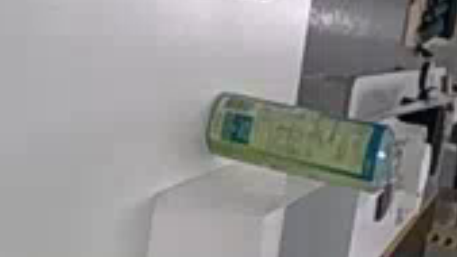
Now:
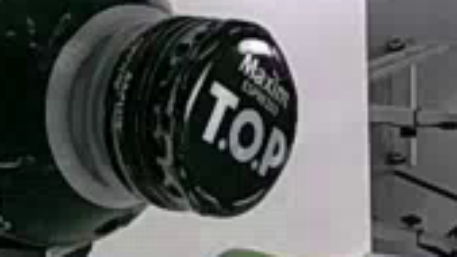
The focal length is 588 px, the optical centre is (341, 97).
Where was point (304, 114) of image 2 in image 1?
[274, 31]
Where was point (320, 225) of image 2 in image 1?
hidden
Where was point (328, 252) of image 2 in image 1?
hidden
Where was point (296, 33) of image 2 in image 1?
out of view
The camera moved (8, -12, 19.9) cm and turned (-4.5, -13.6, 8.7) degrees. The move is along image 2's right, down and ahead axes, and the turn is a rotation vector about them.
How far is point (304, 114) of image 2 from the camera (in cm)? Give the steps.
In image 1: (274, 31)
Lens distortion: small
Corrected for the turn = (274, 31) rotated by (4.5, 13.6, -8.7) degrees = (401, -16)
Disparity in y = -16 - 114 = -130 px
Pixels from centre = -16 - 97 = -113 px
Depth = (focal length · move down - pixels from centre · move ahead) / disparity = (588 · (-12) - (-113) · 19.9) / (-130) = (-7056 - (-2248.7)) / (-130) = -4807.3 / (-130) = 37.0 cm
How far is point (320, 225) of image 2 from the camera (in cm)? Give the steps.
In image 1: hidden, so can't triangulate
Depth by eye ≈ 39.3 cm
